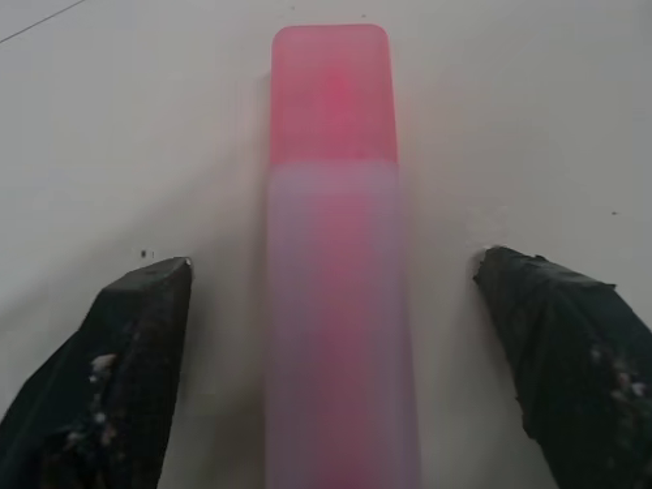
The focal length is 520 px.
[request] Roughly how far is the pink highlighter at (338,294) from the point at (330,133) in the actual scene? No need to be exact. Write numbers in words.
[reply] Thirty-two millimetres.
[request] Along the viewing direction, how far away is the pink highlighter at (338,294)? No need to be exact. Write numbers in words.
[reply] Eighty-nine millimetres.
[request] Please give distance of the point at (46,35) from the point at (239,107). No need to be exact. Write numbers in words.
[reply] Sixty-three millimetres.
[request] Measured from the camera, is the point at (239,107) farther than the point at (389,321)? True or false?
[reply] True.
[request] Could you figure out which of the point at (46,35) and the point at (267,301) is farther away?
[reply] The point at (46,35).
